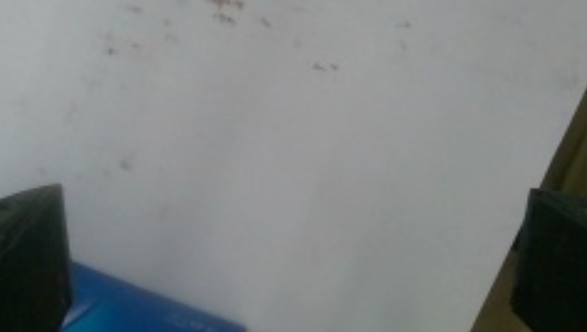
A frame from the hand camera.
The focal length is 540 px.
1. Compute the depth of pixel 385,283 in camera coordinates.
~36.6 cm
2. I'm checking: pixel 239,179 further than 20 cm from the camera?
yep
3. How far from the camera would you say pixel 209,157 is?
~35.5 cm
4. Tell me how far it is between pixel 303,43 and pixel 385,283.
~16.8 cm
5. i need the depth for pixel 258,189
~35.8 cm
